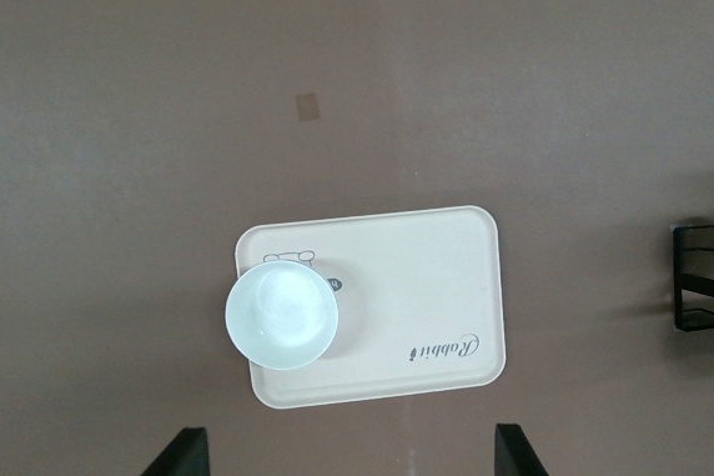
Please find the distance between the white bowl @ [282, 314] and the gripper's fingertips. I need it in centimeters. 40.7 centimetres
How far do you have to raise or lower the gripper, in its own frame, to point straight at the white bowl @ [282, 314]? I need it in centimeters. 4.4 centimetres down
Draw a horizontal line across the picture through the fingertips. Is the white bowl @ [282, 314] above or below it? above
